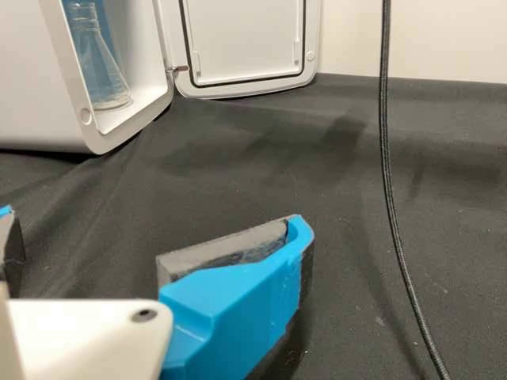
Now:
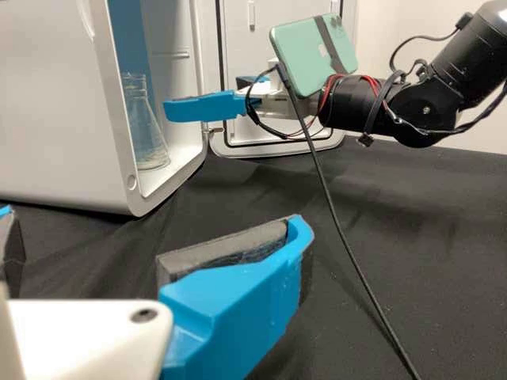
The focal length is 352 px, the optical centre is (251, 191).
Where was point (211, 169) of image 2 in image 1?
[180, 112]
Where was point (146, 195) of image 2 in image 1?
[105, 131]
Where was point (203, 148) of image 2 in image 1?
[168, 89]
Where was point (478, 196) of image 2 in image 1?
[447, 121]
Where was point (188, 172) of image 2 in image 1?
[154, 114]
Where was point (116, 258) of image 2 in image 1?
[73, 193]
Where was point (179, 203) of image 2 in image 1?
[142, 141]
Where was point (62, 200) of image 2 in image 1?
[14, 141]
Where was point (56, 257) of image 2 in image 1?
[10, 196]
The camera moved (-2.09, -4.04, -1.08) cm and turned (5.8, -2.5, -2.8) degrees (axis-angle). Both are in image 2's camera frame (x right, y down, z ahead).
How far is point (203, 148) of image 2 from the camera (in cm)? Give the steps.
Same point in image 1: (168, 89)
Lens distortion: small
Corrected for the turn = (168, 89) rotated by (-5.8, 2.5, 2.8) degrees = (190, 124)
Disparity in y = 124 - 148 = -24 px
Pixels from centre = 124 - 191 = -67 px
Depth = (focal length · move down - pixels from centre · move ahead) / disparity = (352 · (-4.04) - (-67) · (-1.08)) / (-24) = (-1422.08 - 72.36) / (-24) = -1494.44 / (-24) = 62.3 cm
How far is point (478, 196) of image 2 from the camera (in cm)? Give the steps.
Same point in image 1: (447, 121)
Lens distortion: too large to triangulate
Estimated depth ≈ 49.0 cm
